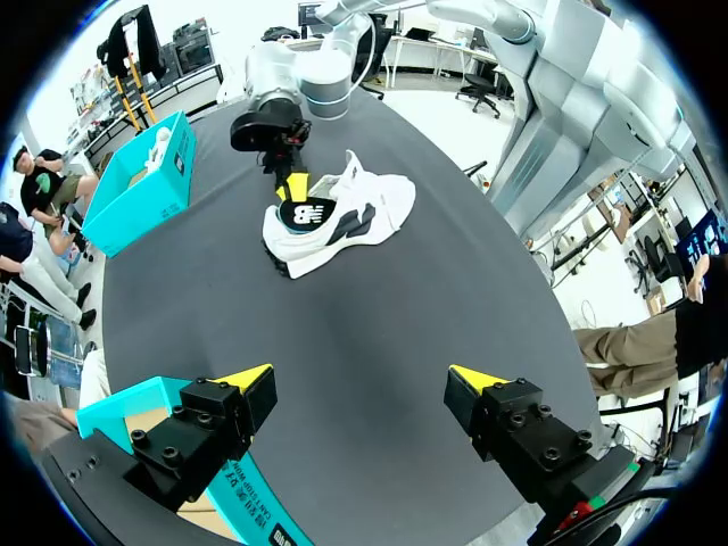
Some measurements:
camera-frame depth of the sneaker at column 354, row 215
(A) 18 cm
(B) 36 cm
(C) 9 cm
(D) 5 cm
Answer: (B) 36 cm
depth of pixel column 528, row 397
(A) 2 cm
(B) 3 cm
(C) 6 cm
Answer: (C) 6 cm
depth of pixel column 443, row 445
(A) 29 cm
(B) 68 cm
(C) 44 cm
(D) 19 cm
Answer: (A) 29 cm
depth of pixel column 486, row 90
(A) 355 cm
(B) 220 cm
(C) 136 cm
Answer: (B) 220 cm
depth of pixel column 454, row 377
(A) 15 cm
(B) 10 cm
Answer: (B) 10 cm
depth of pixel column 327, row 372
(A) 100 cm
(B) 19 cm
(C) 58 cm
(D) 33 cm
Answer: (D) 33 cm
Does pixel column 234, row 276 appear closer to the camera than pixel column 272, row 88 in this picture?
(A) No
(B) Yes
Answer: (A) No
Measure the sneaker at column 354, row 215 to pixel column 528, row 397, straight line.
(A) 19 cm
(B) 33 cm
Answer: (B) 33 cm
